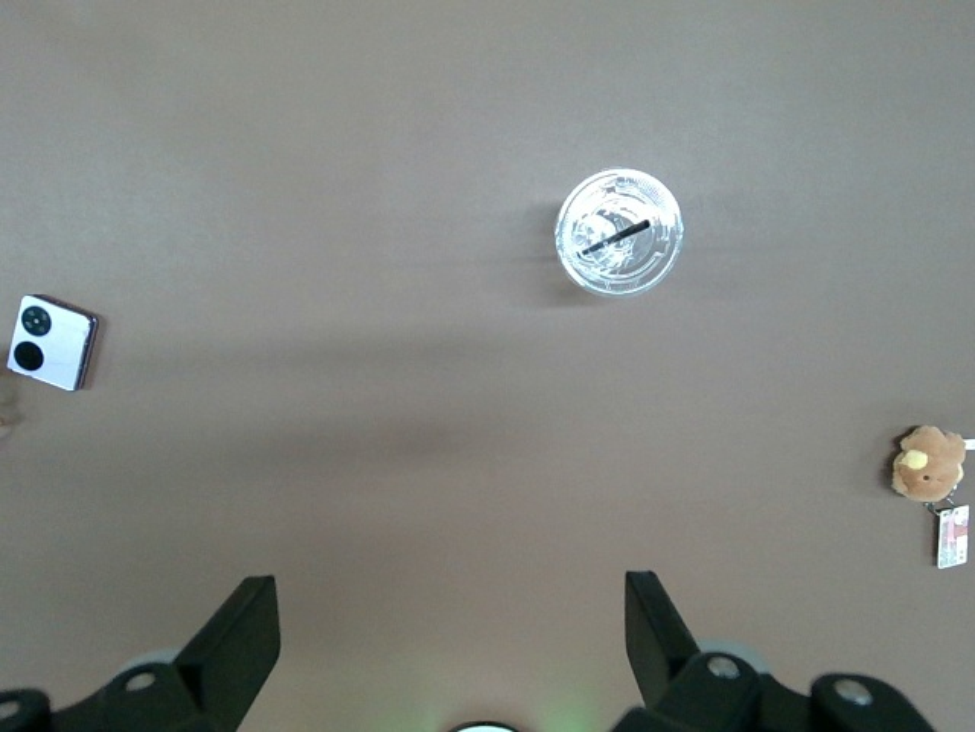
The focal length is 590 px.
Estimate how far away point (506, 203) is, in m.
0.590
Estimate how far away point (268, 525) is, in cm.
66.5
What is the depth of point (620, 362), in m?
0.617
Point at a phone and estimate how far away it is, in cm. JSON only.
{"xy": [54, 342], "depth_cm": 61.5}
